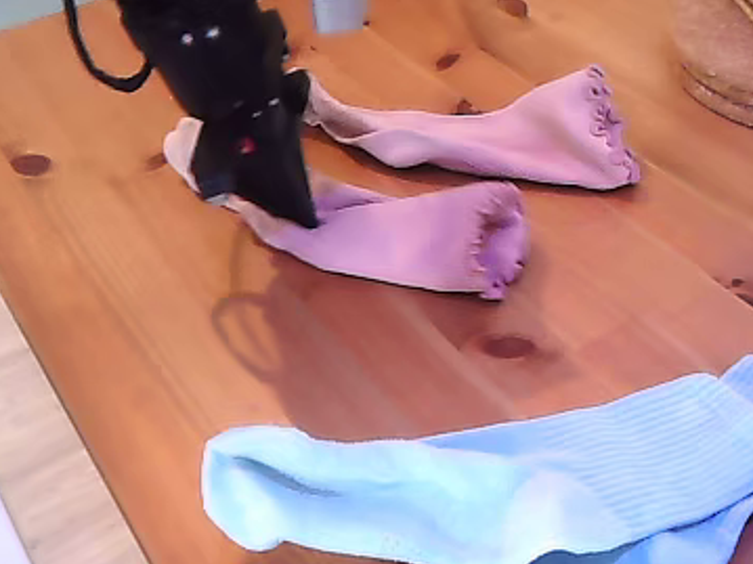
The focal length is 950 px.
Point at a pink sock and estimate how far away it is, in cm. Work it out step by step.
Pixel: (558, 135)
Endpoints: (321, 127), (619, 127)
Size in the image = 619 - 321 = 298 px
Physical size: about 19.0 cm
Depth = focal length * physical size / size in the image = 950 * 19.0 / 298 = 60.6 cm
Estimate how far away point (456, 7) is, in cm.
73.2
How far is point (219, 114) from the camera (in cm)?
46.7
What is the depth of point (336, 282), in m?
0.53
